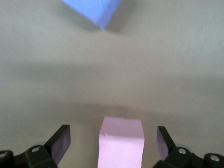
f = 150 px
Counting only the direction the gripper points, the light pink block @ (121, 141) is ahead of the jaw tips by 3 centimetres.
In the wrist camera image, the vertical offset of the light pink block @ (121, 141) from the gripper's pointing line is 3 centimetres down.
